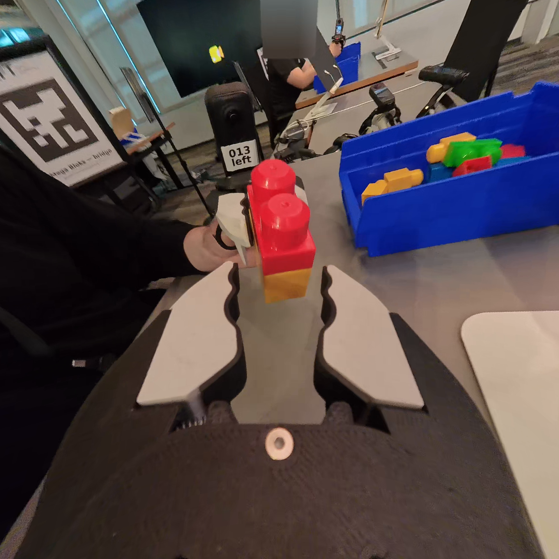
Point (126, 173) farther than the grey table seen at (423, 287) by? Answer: 138.5 cm.
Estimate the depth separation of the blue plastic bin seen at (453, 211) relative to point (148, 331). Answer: 19.2 cm.
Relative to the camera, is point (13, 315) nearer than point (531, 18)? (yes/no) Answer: Yes.
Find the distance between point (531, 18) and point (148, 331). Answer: 587.0 cm.
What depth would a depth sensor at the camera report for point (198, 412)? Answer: 6.5 cm.
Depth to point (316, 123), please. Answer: 122.8 cm.
